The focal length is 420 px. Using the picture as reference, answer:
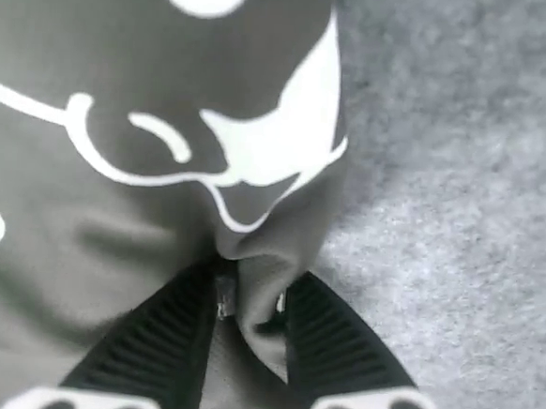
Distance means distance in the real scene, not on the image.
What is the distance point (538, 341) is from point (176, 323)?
0.448 feet

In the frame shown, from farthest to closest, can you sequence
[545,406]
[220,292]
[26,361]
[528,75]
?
[545,406]
[26,361]
[220,292]
[528,75]

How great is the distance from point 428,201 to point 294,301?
0.044 meters

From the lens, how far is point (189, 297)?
10.8 centimetres

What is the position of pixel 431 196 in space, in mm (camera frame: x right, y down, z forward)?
(41, -2, 110)

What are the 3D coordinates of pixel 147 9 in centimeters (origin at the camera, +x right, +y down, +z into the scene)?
(-2.2, -3.4, 7.3)

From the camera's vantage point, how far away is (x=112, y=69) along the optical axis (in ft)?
0.267

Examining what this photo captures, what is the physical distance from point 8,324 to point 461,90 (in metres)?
0.143

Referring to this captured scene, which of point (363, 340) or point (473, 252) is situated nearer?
point (363, 340)

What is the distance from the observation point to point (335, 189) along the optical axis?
10.0 centimetres

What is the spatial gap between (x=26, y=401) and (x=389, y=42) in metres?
0.094

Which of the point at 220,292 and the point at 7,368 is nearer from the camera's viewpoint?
the point at 220,292

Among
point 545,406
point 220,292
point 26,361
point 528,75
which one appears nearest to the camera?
point 528,75

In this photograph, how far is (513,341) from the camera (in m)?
0.157

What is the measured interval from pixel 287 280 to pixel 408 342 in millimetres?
65

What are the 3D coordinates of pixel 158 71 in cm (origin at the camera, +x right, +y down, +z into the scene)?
(-2.2, -2.6, 8.1)

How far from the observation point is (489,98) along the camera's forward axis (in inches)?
3.67

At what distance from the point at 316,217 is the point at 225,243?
2.5 cm

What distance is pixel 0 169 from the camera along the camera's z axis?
99 mm

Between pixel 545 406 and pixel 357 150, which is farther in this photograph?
pixel 545 406

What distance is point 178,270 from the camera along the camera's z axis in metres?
0.125

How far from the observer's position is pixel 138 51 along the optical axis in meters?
0.079

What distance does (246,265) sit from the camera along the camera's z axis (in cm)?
11.7
